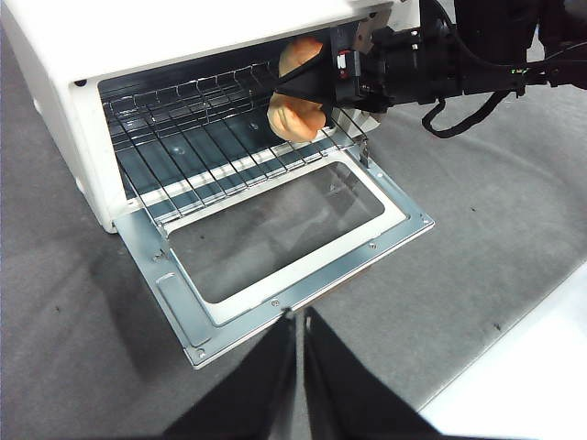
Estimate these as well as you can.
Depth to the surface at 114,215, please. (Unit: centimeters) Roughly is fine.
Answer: The surface at 114,215 sits about 38 cm away.
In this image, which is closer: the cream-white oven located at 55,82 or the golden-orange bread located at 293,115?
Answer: the cream-white oven
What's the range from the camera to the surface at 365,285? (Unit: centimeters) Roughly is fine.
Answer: I'd say 44 cm.
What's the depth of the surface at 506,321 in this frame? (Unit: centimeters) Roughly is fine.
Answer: Close to 45 cm.
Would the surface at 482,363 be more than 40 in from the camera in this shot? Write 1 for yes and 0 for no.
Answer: 0
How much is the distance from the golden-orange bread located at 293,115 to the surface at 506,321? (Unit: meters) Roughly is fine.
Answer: 0.32 m or so.
